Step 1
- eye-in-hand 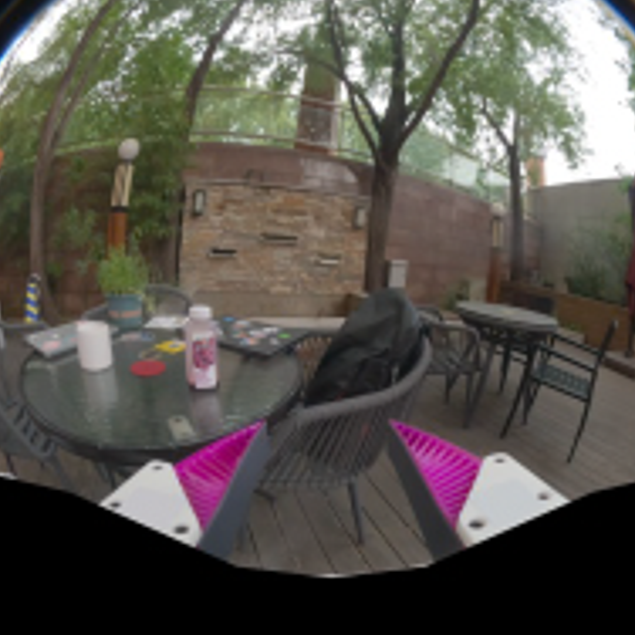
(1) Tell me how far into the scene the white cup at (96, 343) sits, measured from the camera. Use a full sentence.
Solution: The white cup at (96, 343) is at a depth of 51 cm.
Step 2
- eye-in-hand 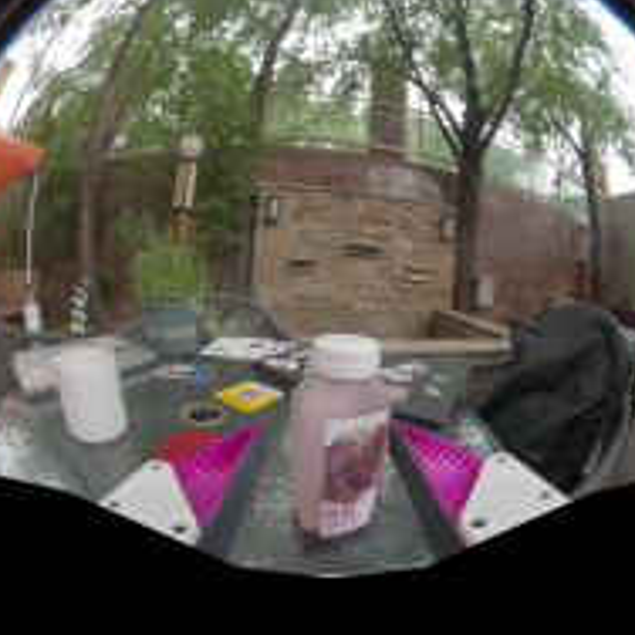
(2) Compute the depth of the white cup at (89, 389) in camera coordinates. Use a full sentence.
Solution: The distance from the camera to the white cup at (89, 389) is 24 cm.
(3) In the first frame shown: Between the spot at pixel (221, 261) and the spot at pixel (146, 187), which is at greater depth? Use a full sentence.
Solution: For the spot at pixel (221, 261) versus the spot at pixel (146, 187), the deeper object is the spot at pixel (221, 261).
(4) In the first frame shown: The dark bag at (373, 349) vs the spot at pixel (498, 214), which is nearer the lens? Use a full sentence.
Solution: Between the dark bag at (373, 349) and the spot at pixel (498, 214), the one more in the foreground is the dark bag at (373, 349).
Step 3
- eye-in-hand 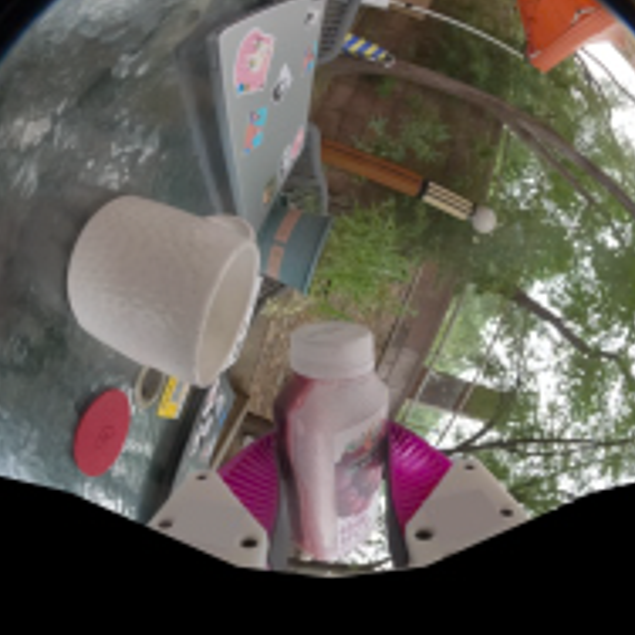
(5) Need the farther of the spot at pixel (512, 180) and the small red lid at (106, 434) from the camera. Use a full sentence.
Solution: Between the spot at pixel (512, 180) and the small red lid at (106, 434), the one lying at greater depth is the spot at pixel (512, 180).
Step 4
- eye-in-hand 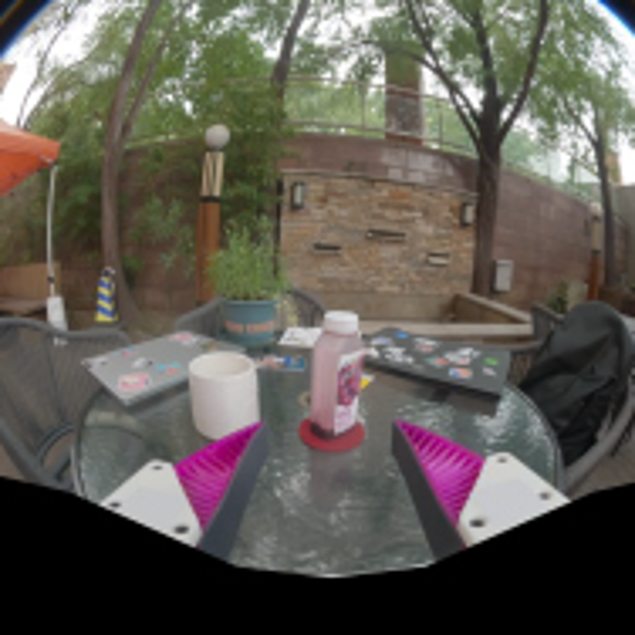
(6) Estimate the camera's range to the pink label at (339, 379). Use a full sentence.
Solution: The range from the camera to the pink label at (339, 379) is 33 cm.
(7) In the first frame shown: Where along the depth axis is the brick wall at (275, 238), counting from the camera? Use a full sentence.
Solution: The brick wall at (275, 238) lies at roughly 354 cm from the camera.
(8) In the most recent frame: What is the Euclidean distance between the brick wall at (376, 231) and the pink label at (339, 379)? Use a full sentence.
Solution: A string stretched from the brick wall at (376, 231) to the pink label at (339, 379) would measure 317 cm.
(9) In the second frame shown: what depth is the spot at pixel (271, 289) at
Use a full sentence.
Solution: The image puts the spot at pixel (271, 289) at a depth of 325 cm.
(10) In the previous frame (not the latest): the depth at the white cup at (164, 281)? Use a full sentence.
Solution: From where the picture was taken, the white cup at (164, 281) is about 12 cm away.
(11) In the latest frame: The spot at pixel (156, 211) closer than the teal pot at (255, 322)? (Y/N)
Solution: N
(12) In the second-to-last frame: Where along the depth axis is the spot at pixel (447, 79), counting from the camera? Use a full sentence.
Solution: In camera coordinates, the spot at pixel (447, 79) has a depth of 191 cm.
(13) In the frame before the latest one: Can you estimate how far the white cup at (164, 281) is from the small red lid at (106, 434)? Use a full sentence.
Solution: The real-world distance between the small red lid at (106, 434) and the white cup at (164, 281) is approximately 18 cm.
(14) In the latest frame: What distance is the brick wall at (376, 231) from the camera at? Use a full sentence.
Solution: The brick wall at (376, 231) is at a depth of 325 cm.
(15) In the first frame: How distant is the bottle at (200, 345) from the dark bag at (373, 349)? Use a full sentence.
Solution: Measured in 3D, the distance from the dark bag at (373, 349) to the bottle at (200, 345) is 41 cm.
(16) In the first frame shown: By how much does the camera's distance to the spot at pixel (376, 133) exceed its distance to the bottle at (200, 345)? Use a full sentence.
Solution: How much farther the spot at pixel (376, 133) is than the bottle at (200, 345) from the camera: 291 cm.
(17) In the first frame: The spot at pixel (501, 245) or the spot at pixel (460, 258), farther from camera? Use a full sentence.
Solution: Comparing the spot at pixel (501, 245) with the spot at pixel (460, 258), the object at greater depth is the spot at pixel (460, 258).
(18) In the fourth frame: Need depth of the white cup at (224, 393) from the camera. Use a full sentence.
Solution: The white cup at (224, 393) is at a depth of 33 cm.
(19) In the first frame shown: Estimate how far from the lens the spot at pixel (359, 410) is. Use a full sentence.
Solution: The camera depth at the spot at pixel (359, 410) is 58 cm.
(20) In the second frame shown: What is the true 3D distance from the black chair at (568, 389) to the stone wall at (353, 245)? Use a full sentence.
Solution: Going straight from the black chair at (568, 389) to the stone wall at (353, 245) covers 304 cm.
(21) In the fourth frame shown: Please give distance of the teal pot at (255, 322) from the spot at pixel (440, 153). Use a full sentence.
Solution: The actual distance between the teal pot at (255, 322) and the spot at pixel (440, 153) is close to 358 cm.
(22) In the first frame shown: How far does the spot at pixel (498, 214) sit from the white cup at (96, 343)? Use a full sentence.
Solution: The 3D distance between the white cup at (96, 343) and the spot at pixel (498, 214) comes to 478 cm.
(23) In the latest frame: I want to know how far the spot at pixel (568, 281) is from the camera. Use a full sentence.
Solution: The distance between the camera and the spot at pixel (568, 281) comes out to 366 cm.
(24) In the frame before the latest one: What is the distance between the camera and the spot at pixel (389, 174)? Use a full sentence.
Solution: Measured from the camera, the spot at pixel (389, 174) is 211 cm away.
